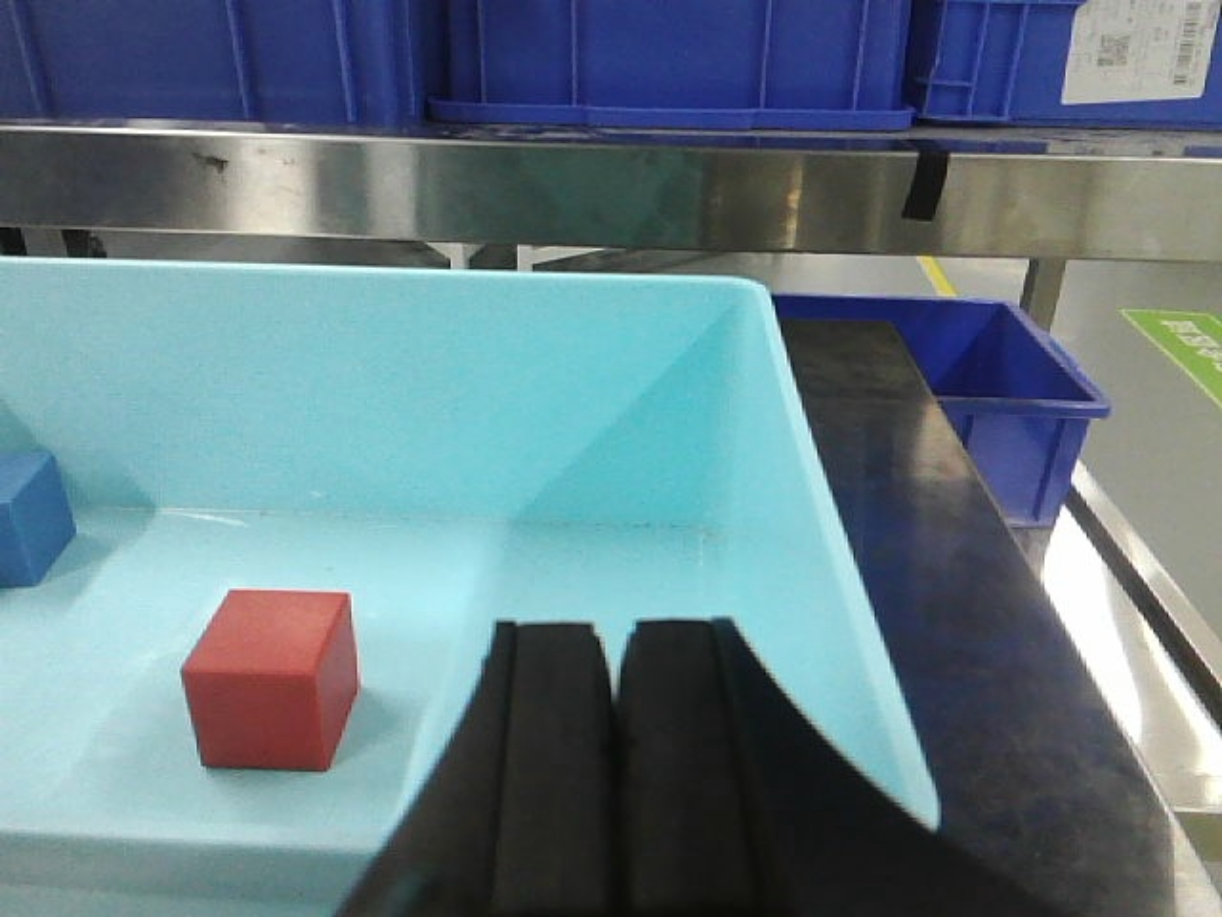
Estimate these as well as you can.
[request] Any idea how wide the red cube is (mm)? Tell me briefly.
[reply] About 50 millimeters, judging by the image.
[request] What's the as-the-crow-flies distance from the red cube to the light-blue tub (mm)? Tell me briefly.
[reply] Estimated: 161 millimeters.
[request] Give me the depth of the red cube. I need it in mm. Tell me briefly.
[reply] Somewhere near 239 millimeters.
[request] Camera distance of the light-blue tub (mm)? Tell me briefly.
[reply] Roughly 357 millimeters from the viewpoint.
